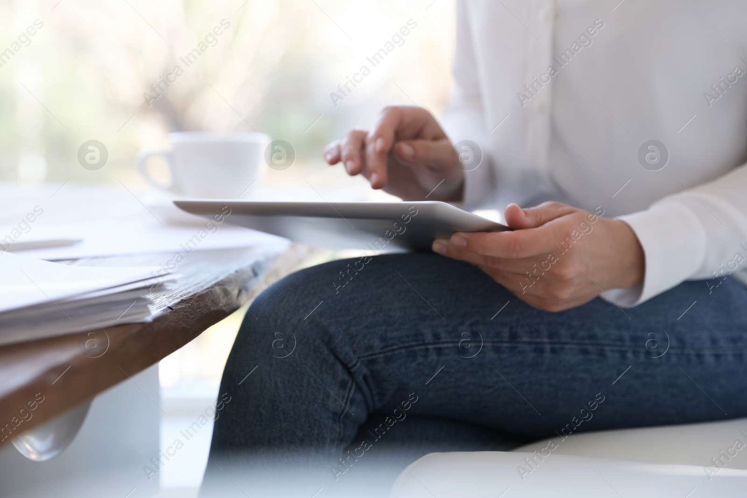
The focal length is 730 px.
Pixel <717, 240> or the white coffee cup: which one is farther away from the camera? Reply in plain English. The white coffee cup.
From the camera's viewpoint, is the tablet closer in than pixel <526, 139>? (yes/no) Yes.
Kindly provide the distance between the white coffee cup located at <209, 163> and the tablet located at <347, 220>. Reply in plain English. I get 0.335m.
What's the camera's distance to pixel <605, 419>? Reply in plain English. It's 0.531m away.
